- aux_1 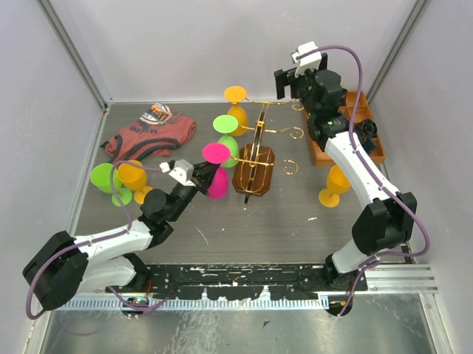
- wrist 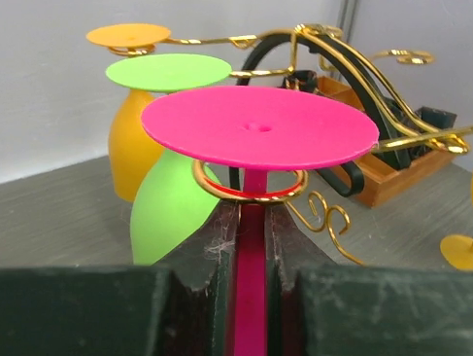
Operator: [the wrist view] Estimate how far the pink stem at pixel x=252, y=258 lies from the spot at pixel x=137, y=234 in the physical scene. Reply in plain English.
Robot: The actual distance between the spot at pixel x=137, y=234 and the pink stem at pixel x=252, y=258 is close to 18.0 cm.
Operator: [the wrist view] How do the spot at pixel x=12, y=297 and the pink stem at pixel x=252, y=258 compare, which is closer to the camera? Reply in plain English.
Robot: In the depth comparison of the spot at pixel x=12, y=297 and the pink stem at pixel x=252, y=258, the closer one is the spot at pixel x=12, y=297.
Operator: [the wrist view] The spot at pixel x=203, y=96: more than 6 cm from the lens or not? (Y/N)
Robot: Y
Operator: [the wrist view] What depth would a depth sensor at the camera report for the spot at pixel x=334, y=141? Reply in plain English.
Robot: The distance between the lens and the spot at pixel x=334, y=141 is 10.9 cm.
